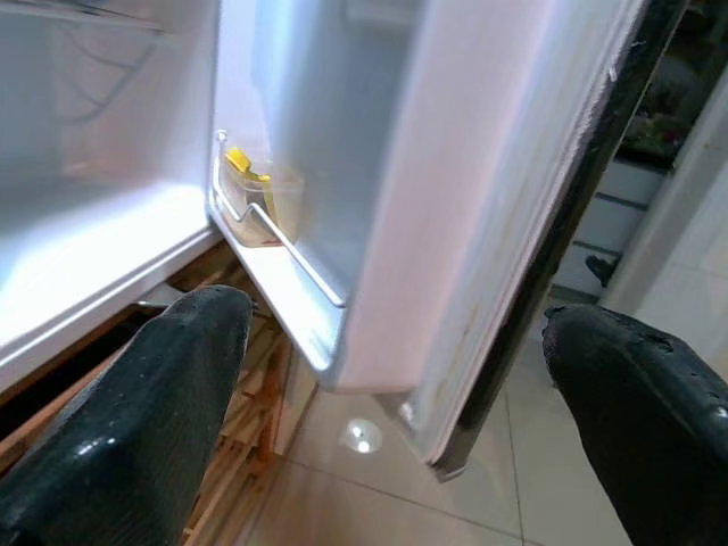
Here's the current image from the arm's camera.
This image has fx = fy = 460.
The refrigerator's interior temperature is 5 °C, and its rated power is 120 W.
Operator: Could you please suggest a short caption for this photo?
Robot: Nearly empty fridge, door open
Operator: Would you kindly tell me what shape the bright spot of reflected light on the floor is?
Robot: Roughly round
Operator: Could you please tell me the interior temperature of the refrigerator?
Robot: The refrigerator's interior temperature is 5 °C.
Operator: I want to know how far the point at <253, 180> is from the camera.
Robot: Around 446 millimeters
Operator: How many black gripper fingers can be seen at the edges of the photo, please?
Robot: Two
